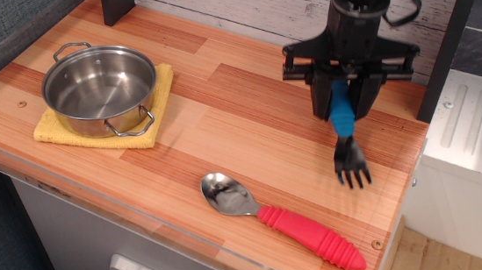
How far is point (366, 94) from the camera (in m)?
0.425
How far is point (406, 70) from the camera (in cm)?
42.0
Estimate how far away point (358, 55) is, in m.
0.402
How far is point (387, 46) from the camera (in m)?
0.413
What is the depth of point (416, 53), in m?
0.407
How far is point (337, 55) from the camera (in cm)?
40.2
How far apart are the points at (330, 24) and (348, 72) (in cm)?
4.0
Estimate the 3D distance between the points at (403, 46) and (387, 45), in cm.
1.2
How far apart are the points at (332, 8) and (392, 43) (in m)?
0.054
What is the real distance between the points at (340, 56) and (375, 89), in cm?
4.5
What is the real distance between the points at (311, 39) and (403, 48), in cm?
7.0
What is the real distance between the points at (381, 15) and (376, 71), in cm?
5.7
